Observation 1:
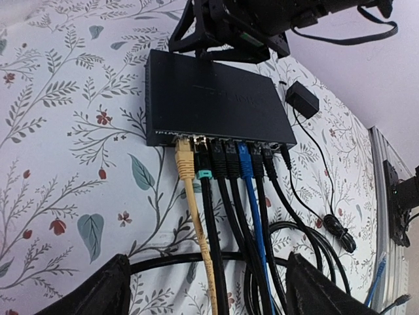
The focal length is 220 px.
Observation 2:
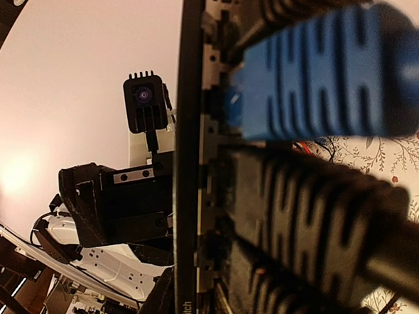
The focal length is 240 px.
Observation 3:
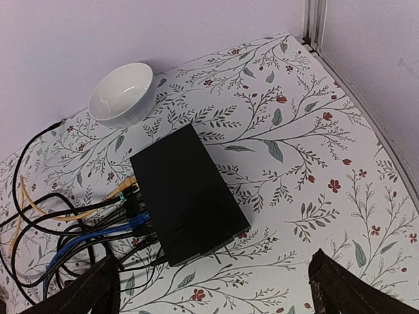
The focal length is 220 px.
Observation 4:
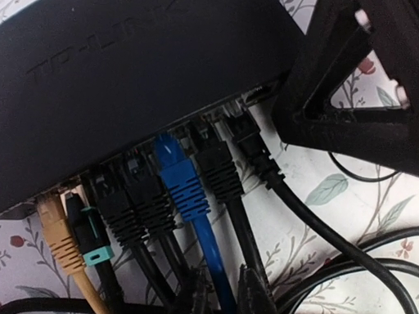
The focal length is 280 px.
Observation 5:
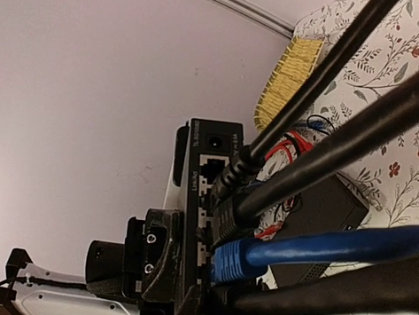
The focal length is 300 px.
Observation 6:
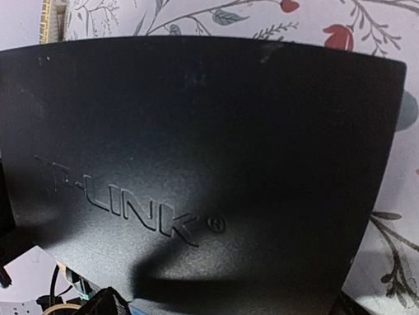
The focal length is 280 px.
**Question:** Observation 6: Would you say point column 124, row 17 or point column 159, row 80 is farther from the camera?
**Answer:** point column 124, row 17

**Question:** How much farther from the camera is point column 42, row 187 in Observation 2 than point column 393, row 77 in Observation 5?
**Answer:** 0.33 m

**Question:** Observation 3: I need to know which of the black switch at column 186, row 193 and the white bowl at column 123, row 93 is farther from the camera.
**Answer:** the white bowl

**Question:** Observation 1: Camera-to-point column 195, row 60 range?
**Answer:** around 0.22 m

